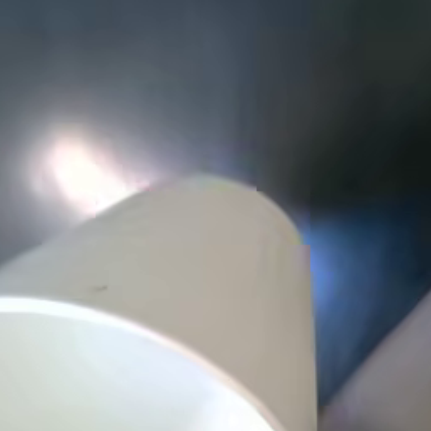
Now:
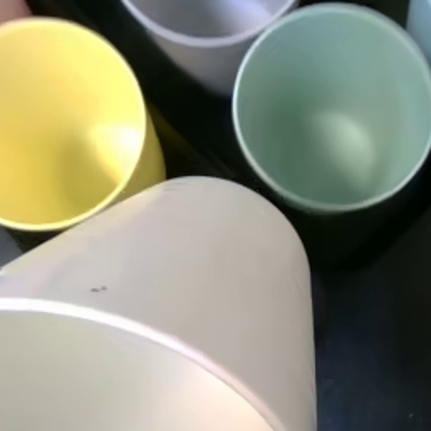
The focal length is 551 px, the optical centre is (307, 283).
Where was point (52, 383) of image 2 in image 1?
moved
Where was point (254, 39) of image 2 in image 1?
out of view
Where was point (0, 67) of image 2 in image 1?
out of view
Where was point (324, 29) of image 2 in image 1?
out of view
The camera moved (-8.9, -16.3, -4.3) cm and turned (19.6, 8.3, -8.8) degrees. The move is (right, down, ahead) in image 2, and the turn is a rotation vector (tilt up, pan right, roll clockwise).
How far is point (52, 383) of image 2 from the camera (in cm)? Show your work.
Match in image 1: it moved, so can't triangulate
Depth ≈ 12.4 cm
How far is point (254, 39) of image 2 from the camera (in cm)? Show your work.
Match in image 1: out of view, so can't triangulate
Depth ≈ 20.7 cm
